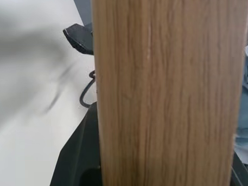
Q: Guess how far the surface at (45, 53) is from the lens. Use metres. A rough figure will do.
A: 0.35 metres
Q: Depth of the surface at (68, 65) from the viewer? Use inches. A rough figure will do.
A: 17 inches
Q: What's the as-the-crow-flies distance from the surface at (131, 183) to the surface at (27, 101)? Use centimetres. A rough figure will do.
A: 26 centimetres
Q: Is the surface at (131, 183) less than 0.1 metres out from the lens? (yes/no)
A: yes
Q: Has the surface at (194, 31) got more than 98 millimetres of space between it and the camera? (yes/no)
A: no
